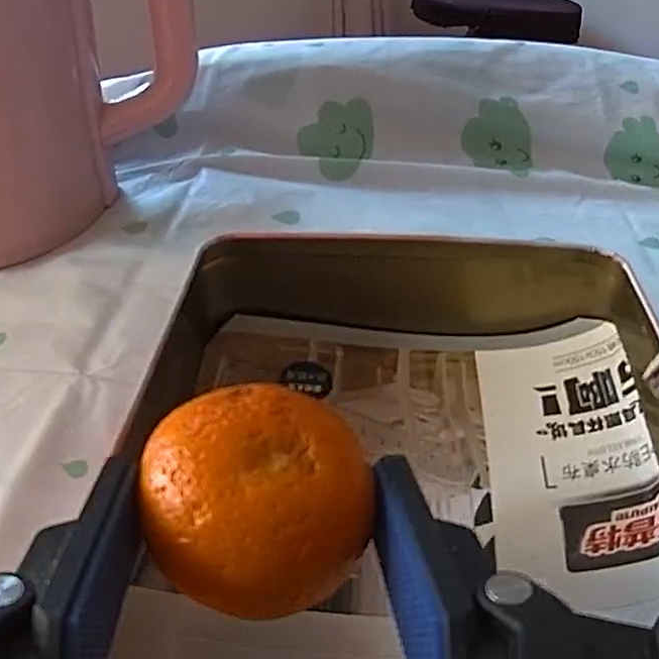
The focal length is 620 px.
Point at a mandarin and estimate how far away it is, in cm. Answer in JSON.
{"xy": [255, 500], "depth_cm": 9.9}
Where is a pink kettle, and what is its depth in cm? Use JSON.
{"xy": [1, 61], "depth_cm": 25.6}
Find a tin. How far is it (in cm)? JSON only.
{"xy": [415, 259], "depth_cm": 21.3}
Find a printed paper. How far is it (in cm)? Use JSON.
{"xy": [566, 424], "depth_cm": 18.4}
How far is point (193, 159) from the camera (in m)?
0.36
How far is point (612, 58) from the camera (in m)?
0.34
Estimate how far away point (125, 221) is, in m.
0.33
